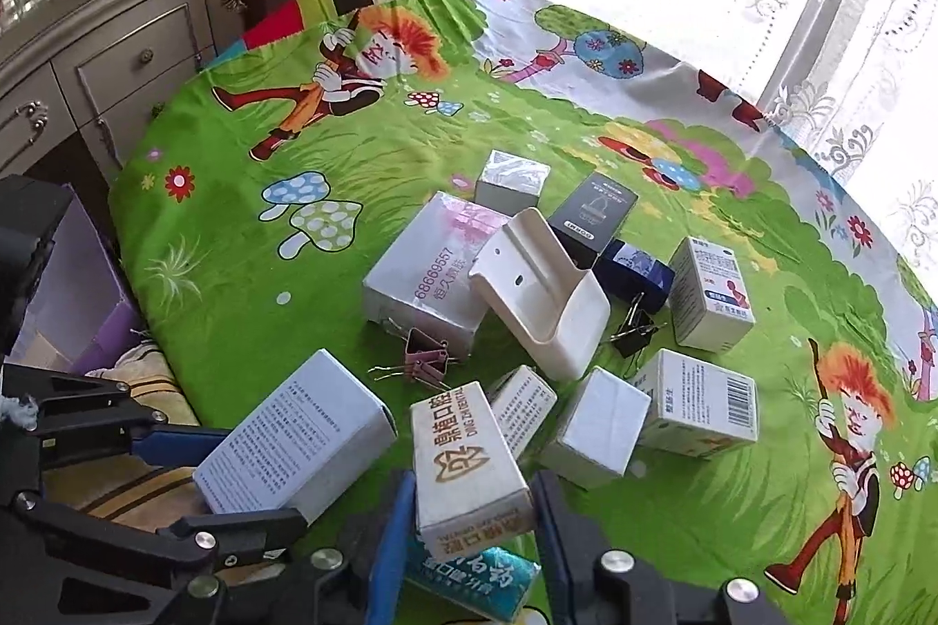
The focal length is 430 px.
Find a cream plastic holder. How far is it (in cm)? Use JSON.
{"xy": [554, 305], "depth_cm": 23.5}
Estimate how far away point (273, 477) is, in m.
0.145
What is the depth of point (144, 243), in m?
0.245
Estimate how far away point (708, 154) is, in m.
0.380
